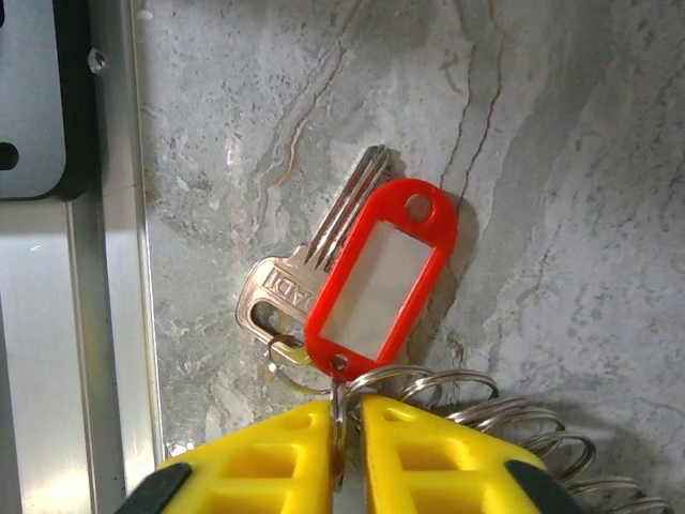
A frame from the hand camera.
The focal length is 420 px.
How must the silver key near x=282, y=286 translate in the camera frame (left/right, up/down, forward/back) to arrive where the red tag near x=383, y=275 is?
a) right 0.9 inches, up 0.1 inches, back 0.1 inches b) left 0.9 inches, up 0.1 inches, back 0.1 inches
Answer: a) right 0.9 inches, up 0.1 inches, back 0.1 inches
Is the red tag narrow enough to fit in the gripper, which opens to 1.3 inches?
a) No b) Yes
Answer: b) Yes
